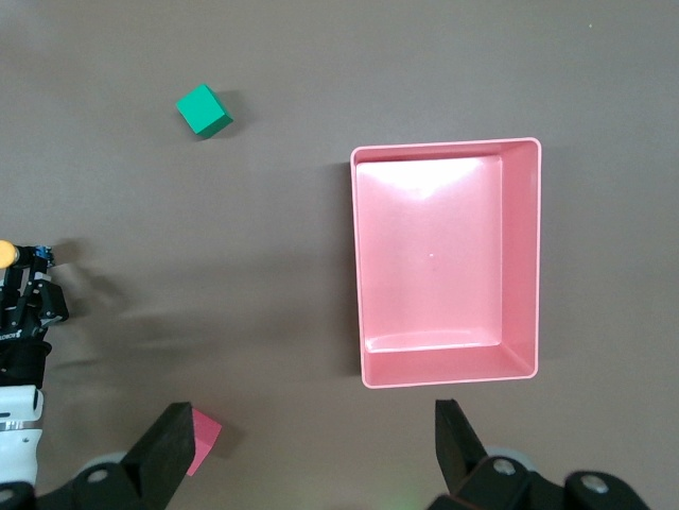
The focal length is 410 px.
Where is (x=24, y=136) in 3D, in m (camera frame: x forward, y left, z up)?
(0.596, 0.465, 0.176)

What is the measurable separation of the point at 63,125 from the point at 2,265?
0.752ft

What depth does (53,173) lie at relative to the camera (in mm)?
605

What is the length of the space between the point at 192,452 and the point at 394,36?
590mm

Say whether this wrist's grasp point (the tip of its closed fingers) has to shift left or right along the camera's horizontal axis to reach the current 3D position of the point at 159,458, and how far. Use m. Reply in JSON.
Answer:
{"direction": "left", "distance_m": 0.044}

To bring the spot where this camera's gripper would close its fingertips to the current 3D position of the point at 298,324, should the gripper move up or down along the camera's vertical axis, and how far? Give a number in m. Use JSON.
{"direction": "down", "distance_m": 0.047}

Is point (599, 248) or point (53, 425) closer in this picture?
point (599, 248)

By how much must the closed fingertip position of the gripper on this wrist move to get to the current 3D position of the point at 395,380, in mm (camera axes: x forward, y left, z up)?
(409, -85, -114)

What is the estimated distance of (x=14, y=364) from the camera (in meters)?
0.480

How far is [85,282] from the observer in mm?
632

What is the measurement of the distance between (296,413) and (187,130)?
473mm

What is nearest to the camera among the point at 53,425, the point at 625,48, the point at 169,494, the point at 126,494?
the point at 126,494

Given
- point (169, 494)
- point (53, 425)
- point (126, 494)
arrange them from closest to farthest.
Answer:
1. point (126, 494)
2. point (169, 494)
3. point (53, 425)

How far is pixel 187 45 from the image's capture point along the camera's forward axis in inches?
22.75

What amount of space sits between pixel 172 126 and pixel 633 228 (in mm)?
712

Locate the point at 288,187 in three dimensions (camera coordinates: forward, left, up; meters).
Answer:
(0.612, 0.080, 0.103)

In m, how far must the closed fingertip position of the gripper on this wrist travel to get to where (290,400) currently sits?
0.538

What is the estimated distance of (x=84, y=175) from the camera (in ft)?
1.987

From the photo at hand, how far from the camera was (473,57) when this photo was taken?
0.584 m

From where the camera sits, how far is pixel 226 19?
0.573 meters

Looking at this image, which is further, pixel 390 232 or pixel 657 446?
pixel 657 446

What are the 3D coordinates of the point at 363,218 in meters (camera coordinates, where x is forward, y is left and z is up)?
(0.619, -0.032, 0.058)

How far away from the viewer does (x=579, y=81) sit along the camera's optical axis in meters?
0.590

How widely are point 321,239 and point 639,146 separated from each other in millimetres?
493

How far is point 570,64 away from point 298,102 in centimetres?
39.5

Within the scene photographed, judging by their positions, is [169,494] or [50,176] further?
[50,176]

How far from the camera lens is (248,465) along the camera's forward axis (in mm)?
686
